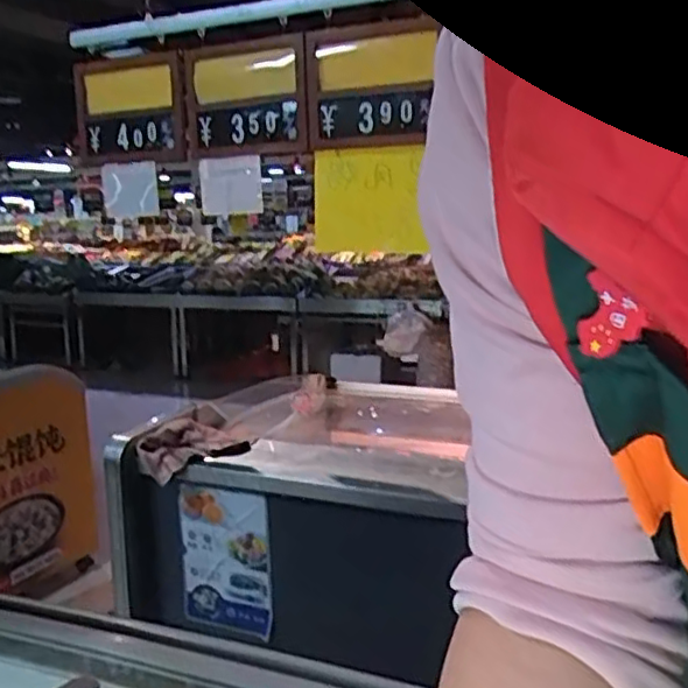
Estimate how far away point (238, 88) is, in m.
1.384
